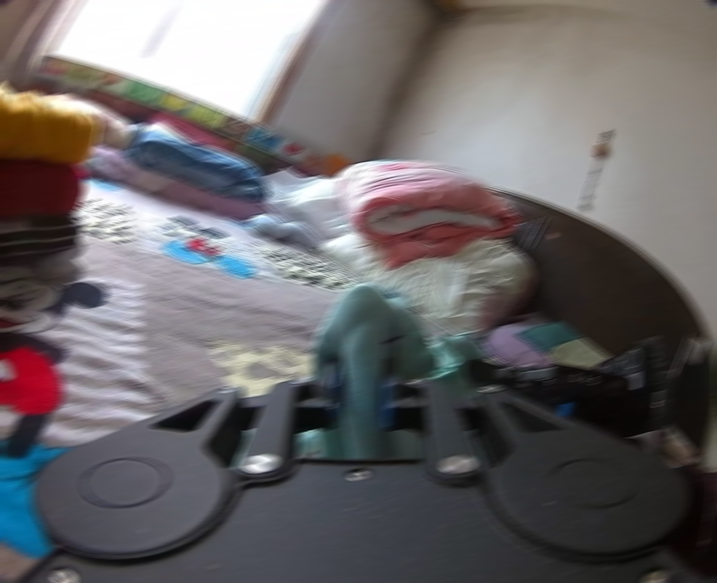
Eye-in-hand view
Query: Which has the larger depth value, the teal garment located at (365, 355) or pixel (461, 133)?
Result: Pixel (461, 133).
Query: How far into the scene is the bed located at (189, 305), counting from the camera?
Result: ~14.9 in.
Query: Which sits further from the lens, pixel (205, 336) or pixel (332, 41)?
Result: Pixel (332, 41).
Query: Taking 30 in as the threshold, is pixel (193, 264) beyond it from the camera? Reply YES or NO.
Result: NO.
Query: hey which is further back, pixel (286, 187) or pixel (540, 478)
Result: Pixel (286, 187).
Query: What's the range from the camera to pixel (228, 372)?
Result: ~11.8 in.
